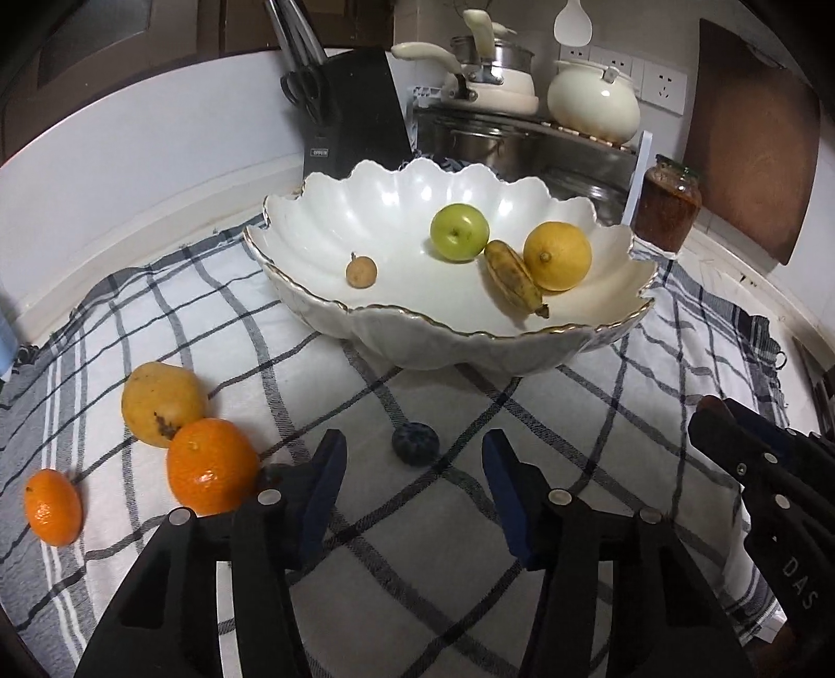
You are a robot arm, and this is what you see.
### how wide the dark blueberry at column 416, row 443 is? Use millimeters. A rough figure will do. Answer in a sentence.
The width of the dark blueberry at column 416, row 443 is 21 millimetres.

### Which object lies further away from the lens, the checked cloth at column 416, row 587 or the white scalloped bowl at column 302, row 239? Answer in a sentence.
Ranking the checked cloth at column 416, row 587 and the white scalloped bowl at column 302, row 239 by depth, the farther comes out as the white scalloped bowl.

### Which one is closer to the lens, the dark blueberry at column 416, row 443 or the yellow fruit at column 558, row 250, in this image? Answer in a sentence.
In the depth comparison of the dark blueberry at column 416, row 443 and the yellow fruit at column 558, row 250, the closer one is the dark blueberry.

